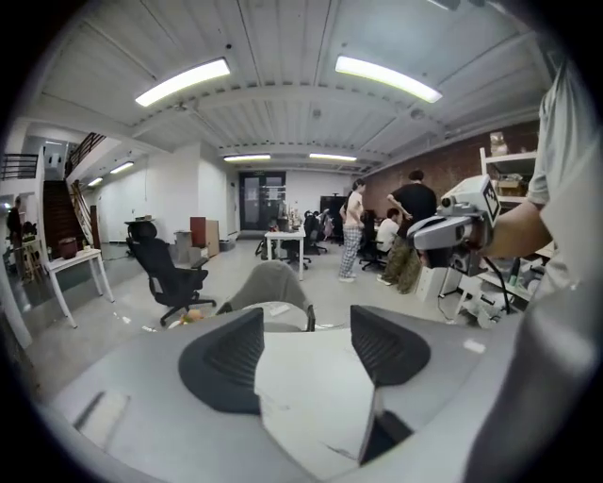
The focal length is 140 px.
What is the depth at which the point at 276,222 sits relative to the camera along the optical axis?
7.967 feet

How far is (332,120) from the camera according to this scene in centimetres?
224.0

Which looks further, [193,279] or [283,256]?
[283,256]

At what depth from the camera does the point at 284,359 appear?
308mm

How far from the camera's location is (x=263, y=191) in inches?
198.66

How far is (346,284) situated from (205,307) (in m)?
2.034

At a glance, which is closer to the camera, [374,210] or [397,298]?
[397,298]

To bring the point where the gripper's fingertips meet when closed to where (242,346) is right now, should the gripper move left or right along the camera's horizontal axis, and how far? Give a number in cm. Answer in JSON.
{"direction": "left", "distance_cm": 3.9}

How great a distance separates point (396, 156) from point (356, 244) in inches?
130.56

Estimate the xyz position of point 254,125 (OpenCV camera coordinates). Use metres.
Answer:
(-1.039, -2.356, 2.404)

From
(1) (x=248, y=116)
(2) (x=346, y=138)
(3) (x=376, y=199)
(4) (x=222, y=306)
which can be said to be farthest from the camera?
(3) (x=376, y=199)

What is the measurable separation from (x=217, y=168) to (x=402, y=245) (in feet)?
15.417

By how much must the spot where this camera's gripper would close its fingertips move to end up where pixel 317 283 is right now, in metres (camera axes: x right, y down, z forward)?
(0.204, 0.664, 2.121)

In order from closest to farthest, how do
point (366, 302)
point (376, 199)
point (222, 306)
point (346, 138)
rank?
1. point (222, 306)
2. point (366, 302)
3. point (346, 138)
4. point (376, 199)

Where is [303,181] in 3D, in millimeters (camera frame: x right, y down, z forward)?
(-38, -2154, 5092)

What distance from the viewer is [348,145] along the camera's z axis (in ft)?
10.869

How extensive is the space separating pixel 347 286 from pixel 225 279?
2.008 metres

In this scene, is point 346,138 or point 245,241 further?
point 245,241

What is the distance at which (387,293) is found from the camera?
1871 mm

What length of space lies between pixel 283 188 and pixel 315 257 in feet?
9.816

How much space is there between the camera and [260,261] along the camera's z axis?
309.2 centimetres

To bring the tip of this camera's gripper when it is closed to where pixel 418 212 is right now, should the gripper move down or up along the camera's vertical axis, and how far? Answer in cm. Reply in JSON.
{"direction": "up", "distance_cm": 39.0}

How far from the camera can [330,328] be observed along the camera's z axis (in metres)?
1.299

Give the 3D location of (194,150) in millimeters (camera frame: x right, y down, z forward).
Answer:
(-2597, -2091, 2521)

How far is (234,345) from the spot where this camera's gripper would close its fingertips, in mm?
70

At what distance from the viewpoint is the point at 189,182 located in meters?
2.659

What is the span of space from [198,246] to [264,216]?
286.4cm
